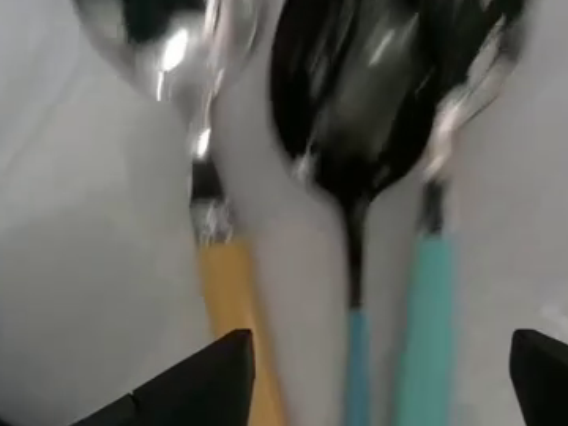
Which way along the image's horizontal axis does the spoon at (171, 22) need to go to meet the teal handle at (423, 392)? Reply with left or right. right
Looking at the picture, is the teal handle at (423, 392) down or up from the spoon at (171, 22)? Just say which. down
